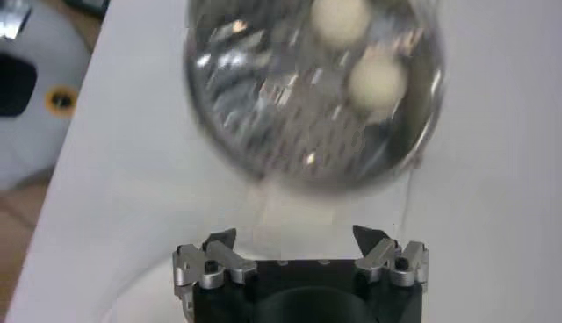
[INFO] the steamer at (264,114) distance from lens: 13.4 inches
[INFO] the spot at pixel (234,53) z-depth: 13.1 inches
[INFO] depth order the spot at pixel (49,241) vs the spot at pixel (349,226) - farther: The spot at pixel (349,226)
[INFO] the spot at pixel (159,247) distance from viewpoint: 16.8 inches
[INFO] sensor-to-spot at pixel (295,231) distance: 19.7 inches
